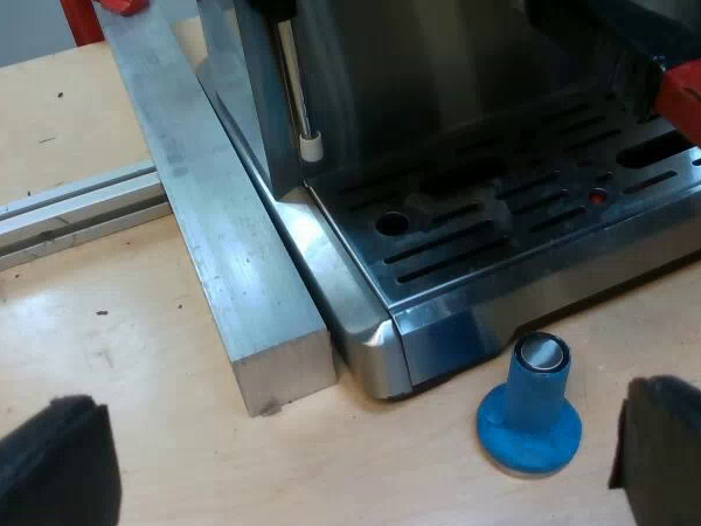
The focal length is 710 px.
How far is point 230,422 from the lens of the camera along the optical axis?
378mm

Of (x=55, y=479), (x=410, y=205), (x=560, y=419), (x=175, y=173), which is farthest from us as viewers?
(x=175, y=173)

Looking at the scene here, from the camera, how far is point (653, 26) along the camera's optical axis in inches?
9.56

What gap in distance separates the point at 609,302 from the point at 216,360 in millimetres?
230

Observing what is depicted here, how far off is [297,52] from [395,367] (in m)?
0.166

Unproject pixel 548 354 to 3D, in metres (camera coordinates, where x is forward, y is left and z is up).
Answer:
(0.309, -0.086, -0.040)

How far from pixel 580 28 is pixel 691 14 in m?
0.259

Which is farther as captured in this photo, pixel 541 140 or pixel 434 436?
pixel 541 140

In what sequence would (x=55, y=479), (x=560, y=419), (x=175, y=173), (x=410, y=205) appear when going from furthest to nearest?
(x=175, y=173) > (x=410, y=205) > (x=560, y=419) > (x=55, y=479)

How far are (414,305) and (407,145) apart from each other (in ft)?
0.416

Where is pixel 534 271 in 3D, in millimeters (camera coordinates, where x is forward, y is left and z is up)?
(364, -94, -5)

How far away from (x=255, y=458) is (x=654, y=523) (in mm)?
277

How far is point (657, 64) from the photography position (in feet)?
0.759

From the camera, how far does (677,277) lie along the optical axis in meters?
0.421

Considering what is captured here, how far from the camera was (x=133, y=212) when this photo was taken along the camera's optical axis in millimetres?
486

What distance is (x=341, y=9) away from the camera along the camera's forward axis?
0.363 m

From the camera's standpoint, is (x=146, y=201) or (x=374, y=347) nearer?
(x=374, y=347)

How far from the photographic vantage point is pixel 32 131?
0.581m

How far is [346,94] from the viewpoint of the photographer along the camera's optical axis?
0.395 m

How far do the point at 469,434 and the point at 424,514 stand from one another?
4.9cm

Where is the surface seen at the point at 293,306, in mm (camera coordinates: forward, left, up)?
(363, 29, -23)

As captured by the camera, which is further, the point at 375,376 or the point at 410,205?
the point at 410,205

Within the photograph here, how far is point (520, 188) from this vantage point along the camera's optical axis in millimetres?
404
